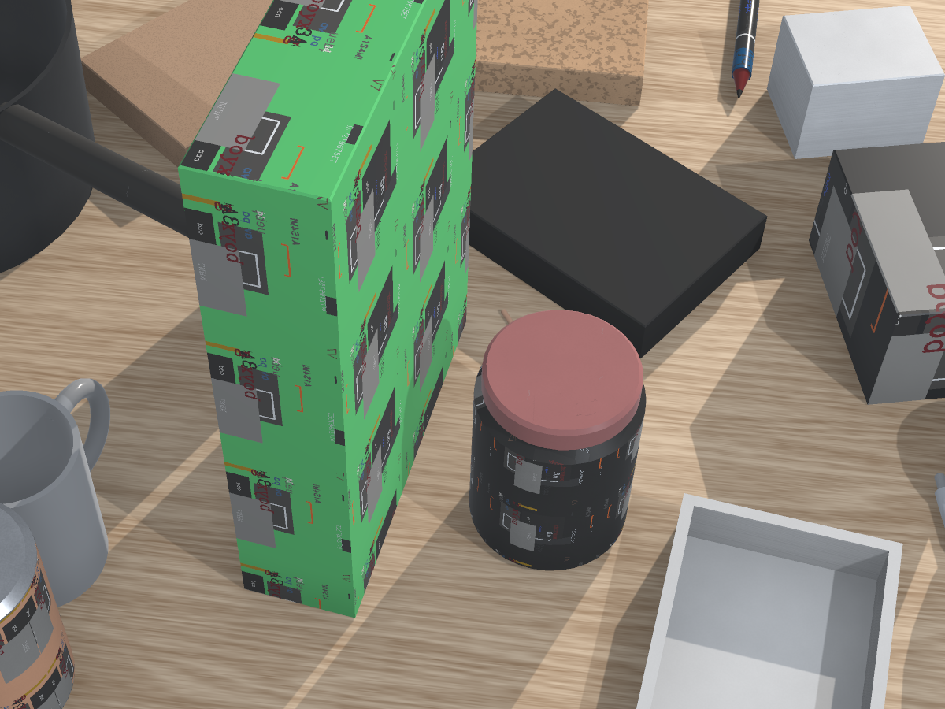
Does the box at [562, 48] appear deeper in the image than the surface at [261, 495]? Write 1 for yes and 0 for no. Answer: 1
Does the surface at [747, 52] appear deeper in the image than the surface at [632, 359]? Write 1 for yes and 0 for no. Answer: 1
distance from camera to the surface at [725, 269]? Answer: 95.2 centimeters
How far apart are the surface at [78, 80] and the box at [562, 48] in real space, point to point? Answer: 31.0 centimeters
